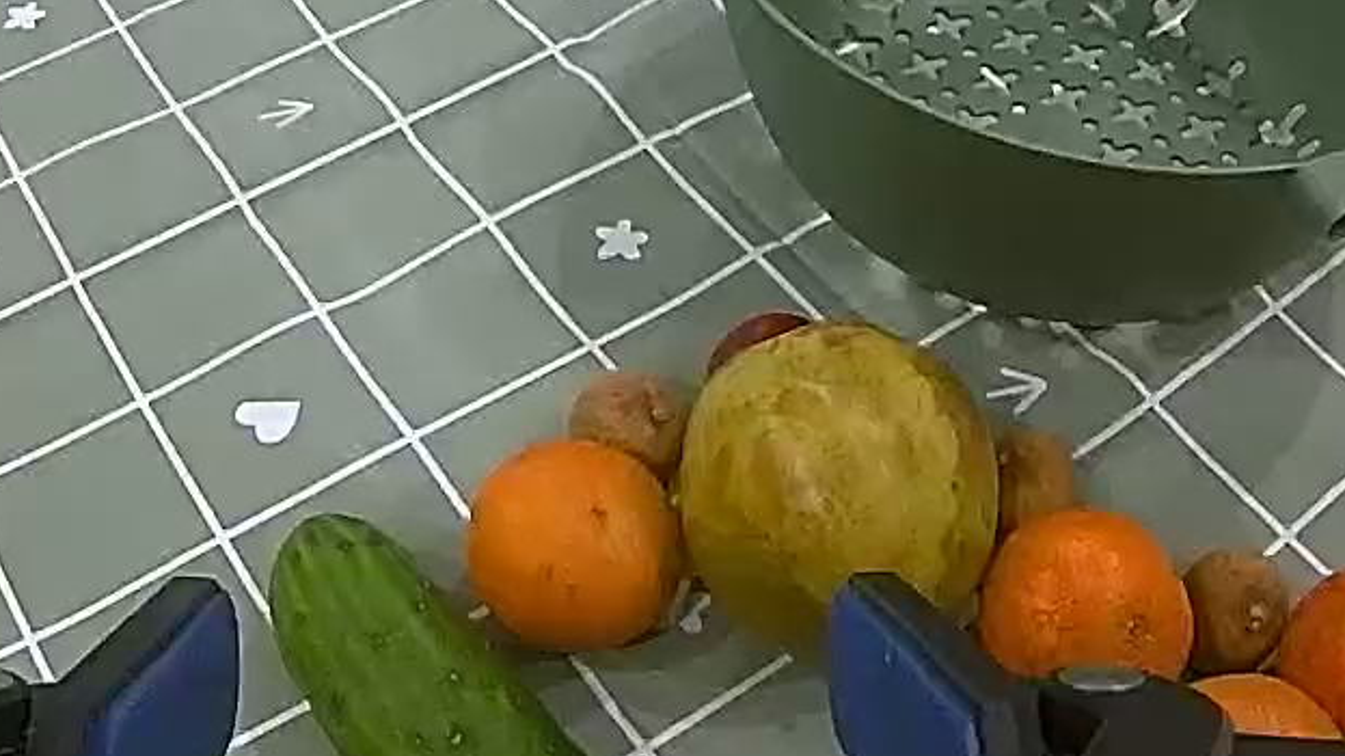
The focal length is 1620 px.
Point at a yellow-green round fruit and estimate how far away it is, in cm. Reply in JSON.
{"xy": [838, 456], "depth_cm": 29.1}
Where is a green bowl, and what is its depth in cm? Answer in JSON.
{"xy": [1089, 18], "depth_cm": 45.9}
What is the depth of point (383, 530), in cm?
32.4
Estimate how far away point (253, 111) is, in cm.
45.0
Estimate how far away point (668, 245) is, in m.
0.408
